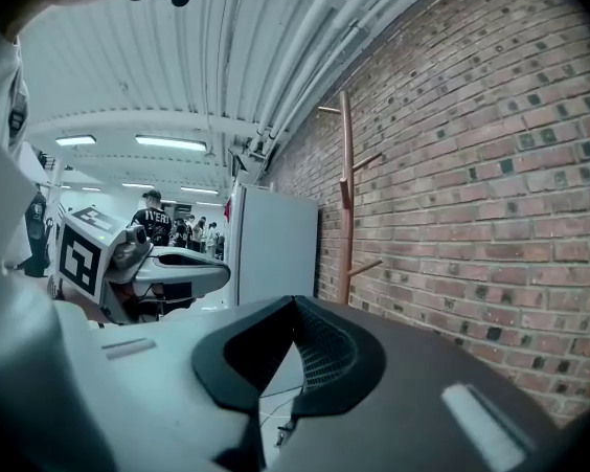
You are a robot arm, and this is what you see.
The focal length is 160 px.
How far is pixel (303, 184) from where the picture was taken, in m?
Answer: 1.39
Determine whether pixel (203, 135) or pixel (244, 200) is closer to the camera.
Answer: pixel (244, 200)
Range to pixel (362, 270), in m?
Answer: 0.36
